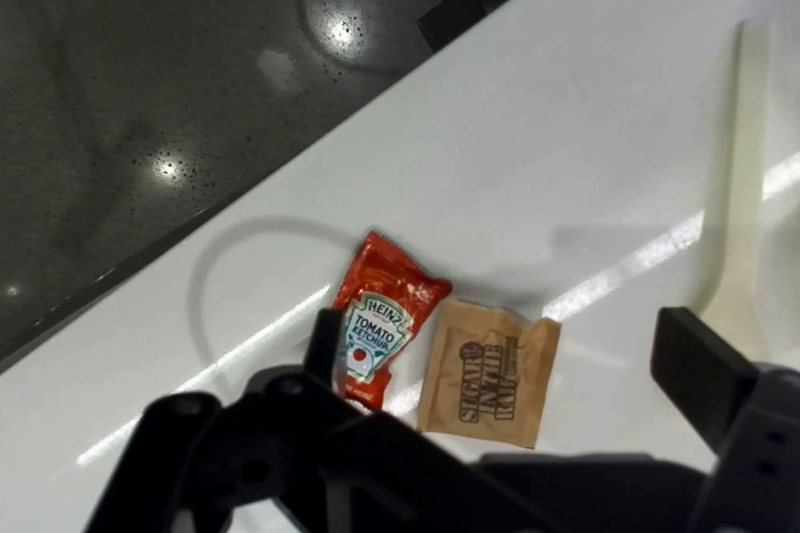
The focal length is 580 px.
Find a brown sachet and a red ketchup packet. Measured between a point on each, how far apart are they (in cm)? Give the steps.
Brown sachet: at (489, 377), depth ≈ 23.6 cm
Red ketchup packet: at (384, 322), depth ≈ 23.4 cm
Offset in the image plane ≈ 4.9 cm
Depth offset = 23.6 − 23.4 = 0.2 cm
Distance = √(offset in the image plane² + depth offset²) = √(4.9² + 0.2²) = 4.9 cm
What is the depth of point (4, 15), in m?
1.110
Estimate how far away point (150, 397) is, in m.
0.261
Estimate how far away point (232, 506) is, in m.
0.112
